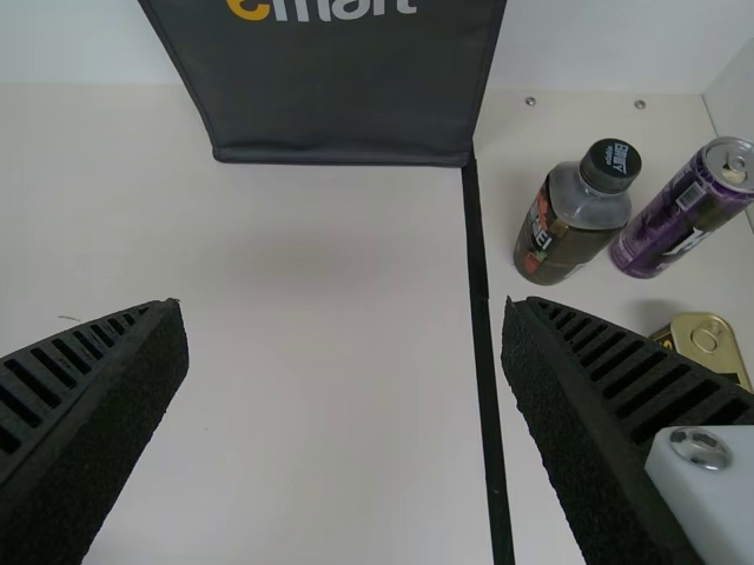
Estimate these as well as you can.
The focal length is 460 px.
Estimate how far from the lens the bottle is.
Answer:
370 mm
Tell me if the bottle would slide into a 100 mm opening without touching the sides. Answer yes or no.
Answer:
Yes
Tell me which of the black strip at (473, 206) and the purple can sits nearer to the lens.
Answer:
The purple can
Please tell me the depth of the small tin at (702, 338) as seen from the camera.
Answer:
413 mm
